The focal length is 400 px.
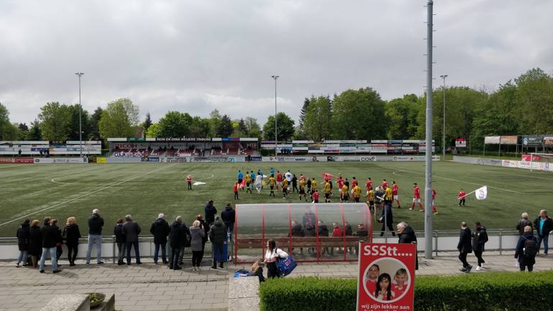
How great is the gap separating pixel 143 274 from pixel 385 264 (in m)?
8.67

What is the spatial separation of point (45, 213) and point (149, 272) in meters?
14.4

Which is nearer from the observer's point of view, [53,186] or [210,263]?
[210,263]

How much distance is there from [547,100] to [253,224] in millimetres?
73866

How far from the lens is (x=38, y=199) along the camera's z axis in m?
27.7

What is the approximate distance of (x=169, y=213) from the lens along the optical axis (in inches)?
889

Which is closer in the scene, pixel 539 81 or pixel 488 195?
pixel 488 195

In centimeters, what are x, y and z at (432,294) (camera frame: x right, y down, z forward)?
(275, 245, 705)

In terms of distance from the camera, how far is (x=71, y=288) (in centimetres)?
1050

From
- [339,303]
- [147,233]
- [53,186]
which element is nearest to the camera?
[339,303]

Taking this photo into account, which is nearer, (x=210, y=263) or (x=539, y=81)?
(x=210, y=263)

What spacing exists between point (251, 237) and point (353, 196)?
11412mm

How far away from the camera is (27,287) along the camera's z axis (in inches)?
415

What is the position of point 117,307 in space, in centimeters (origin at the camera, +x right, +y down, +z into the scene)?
(-362, 344, 912)

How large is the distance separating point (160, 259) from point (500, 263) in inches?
435

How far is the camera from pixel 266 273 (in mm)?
11456

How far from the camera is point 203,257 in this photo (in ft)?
44.3

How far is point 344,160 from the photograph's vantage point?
248ft

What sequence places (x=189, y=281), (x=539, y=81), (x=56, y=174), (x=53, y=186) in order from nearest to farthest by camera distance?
(x=189, y=281), (x=53, y=186), (x=56, y=174), (x=539, y=81)

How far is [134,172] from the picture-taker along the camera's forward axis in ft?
160

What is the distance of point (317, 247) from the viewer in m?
13.0

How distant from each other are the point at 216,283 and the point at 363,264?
667 centimetres

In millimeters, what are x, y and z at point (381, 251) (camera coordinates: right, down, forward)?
(1332, 1214, 5076)
